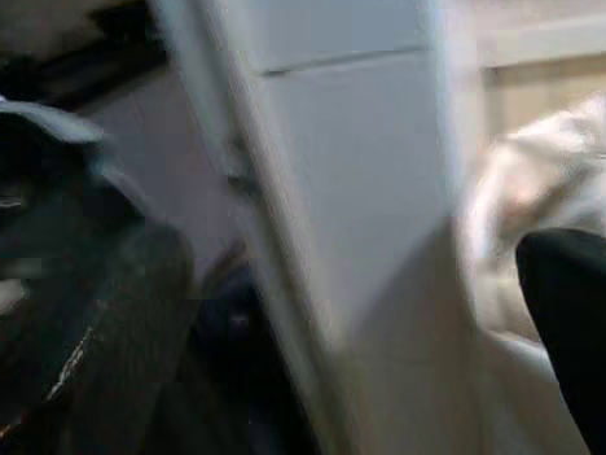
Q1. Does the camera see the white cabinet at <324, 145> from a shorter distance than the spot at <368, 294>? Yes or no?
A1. yes

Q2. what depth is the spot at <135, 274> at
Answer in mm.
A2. The z-distance from the camera to the spot at <135, 274> is 79 mm.

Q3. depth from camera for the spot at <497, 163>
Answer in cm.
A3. The estimated depth of the spot at <497, 163> from the camera is 34.9 cm.

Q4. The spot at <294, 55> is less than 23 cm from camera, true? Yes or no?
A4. no

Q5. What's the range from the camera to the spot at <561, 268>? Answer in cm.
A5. The spot at <561, 268> has a depth from the camera of 8.6 cm.

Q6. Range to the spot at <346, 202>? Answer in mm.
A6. In camera coordinates, the spot at <346, 202> has a depth of 388 mm.

